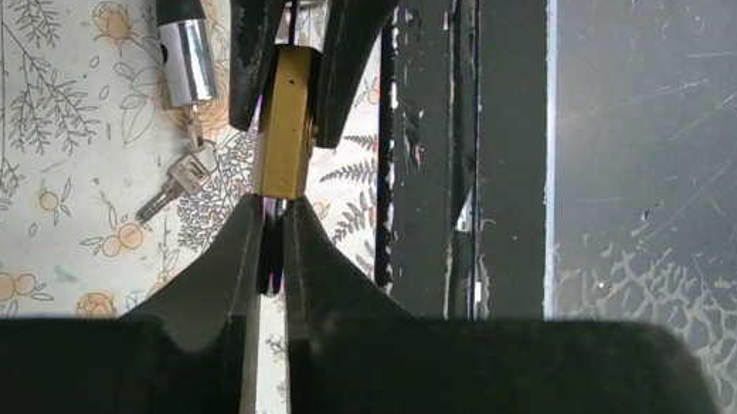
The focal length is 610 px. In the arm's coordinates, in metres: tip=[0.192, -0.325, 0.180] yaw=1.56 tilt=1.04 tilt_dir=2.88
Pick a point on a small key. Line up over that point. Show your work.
Small key: pixel (190, 170)
Where the gripper would land: (145, 198)
Error right in the picture ≈ 0.022 m
Error up in the picture ≈ 0.013 m
Picture right, in the arm's axes = (cos(yaw), sin(yaw)) = (cos(1.56), sin(1.56)) = (0.011, 1.000)
Picture up, in the arm's axes = (-sin(yaw), cos(yaw)) = (-1.000, 0.011)
Move = error right × picture right + error up × picture up = 0.022 × (0.011, 1.000) + 0.013 × (-1.000, 0.011) = (-0.013, 0.022) m
Goal = tip + move = (0.192, -0.325) + (-0.013, 0.022) = (0.179, -0.303) m
Distance to move = √((-0.013)² + 0.022²) = 0.026 m
Lined up before moving (within 0.02 m)? 0.026 ≥ 0.02, so no
